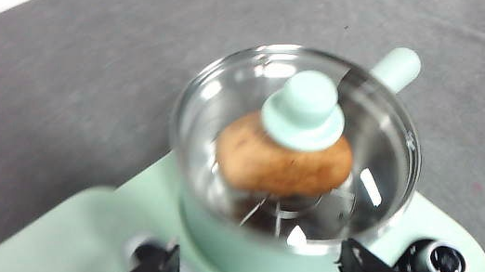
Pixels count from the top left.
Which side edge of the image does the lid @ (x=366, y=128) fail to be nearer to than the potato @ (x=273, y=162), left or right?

left

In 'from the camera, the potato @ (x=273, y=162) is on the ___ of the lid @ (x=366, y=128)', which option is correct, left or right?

left

